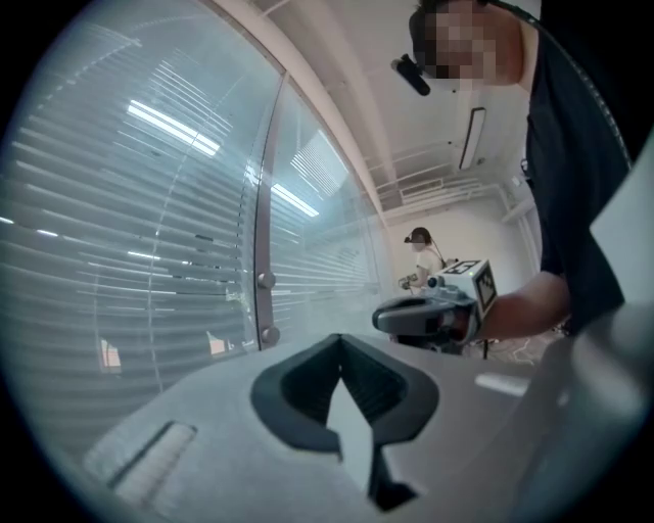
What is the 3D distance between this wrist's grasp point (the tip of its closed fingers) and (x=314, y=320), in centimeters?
36.7

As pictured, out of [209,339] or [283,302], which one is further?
[283,302]

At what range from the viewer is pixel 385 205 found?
304.7 cm

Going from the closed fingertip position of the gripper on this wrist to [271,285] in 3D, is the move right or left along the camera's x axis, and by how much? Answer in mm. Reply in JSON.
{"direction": "left", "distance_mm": 141}

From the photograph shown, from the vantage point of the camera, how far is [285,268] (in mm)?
399

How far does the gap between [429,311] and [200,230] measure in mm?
374

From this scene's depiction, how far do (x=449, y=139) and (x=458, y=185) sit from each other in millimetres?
885

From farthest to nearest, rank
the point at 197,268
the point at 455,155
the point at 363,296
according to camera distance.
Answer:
1. the point at 455,155
2. the point at 363,296
3. the point at 197,268

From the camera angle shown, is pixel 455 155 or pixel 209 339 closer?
pixel 209 339

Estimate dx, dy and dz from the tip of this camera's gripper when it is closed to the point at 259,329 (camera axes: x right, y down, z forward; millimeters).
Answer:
(-153, 90, 172)

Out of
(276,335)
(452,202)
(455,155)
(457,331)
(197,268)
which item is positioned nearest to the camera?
(457,331)

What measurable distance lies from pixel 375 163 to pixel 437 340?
9.873 ft

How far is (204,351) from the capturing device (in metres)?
0.186

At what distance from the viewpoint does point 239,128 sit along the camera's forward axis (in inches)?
13.50

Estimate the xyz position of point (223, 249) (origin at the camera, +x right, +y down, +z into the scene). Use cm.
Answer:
(-20.8, -1.9, 26.4)

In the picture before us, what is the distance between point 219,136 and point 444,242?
3.323 metres

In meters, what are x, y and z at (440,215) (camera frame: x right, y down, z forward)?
(2.204, -0.887, 2.626)

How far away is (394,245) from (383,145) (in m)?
1.837

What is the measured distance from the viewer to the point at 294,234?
470 mm

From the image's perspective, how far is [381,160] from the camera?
2.387 metres

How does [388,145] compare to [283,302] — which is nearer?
[283,302]

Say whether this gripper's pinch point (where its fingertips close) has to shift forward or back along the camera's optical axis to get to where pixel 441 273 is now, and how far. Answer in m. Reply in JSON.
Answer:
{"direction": "forward", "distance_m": 0.102}

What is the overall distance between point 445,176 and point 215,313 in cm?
375.2

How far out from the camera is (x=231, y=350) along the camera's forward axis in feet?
0.732

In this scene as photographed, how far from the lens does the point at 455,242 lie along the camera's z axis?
2438 millimetres

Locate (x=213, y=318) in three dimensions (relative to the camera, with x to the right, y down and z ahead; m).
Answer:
(-0.201, 0.101, 0.217)

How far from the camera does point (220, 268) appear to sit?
0.828ft
